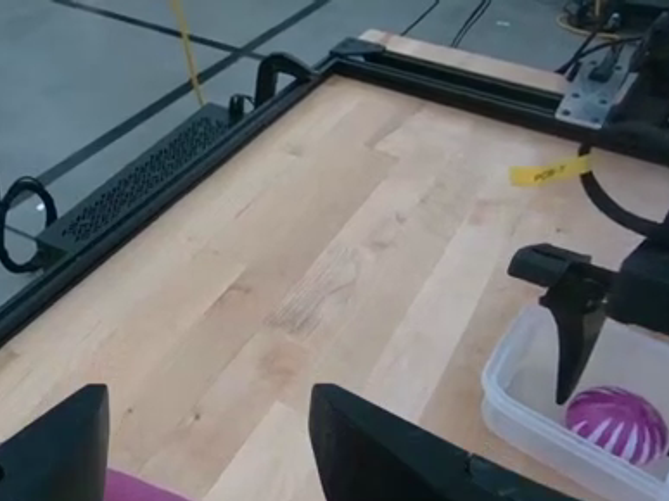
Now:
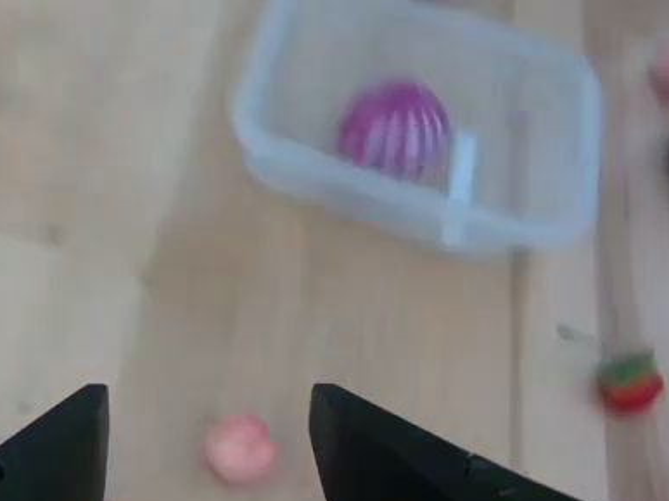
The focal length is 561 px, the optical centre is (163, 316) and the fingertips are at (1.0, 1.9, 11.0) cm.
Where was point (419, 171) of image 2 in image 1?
[637, 460]
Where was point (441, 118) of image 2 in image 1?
[661, 431]
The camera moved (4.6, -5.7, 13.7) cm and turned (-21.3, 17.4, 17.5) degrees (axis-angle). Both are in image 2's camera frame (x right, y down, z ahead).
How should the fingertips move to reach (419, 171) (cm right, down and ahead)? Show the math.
Match in image 1: (637, 460)
Lens distortion: small, but the shift is too small to rely on once the turn is undone
Estimated depth ~ 28.0 cm
Right of the camera = (x - centre x) * depth / focal length = (419 - 163) * 28.0 / 561 = 12.8 cm
Down from the camera = (y - centre y) * depth / focal length = (171 - 316) * 28.0 / 561 = -7.2 cm
From the fingertips = (right, down, depth) - fingertips = (12.8, -7.2, 28.0) - (1.0, 1.9, 11.0) = (11.8, -9.1, 17.0) cm
Between the fingers? no
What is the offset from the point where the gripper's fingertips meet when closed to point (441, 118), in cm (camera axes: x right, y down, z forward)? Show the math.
Match in image 1: (661, 431)
Lens distortion: small, but the shift is too small to rely on once the turn is undone
Estimated depth ~ 28.0 cm
Right of the camera ~ 14.0 cm
Down from the camera ~ -10.0 cm
From the fingertips = (right, down, depth) - fingertips = (14.0, -10.0, 28.0) - (1.0, 1.9, 11.0) = (13.0, -11.9, 17.0) cm
Between the fingers? no
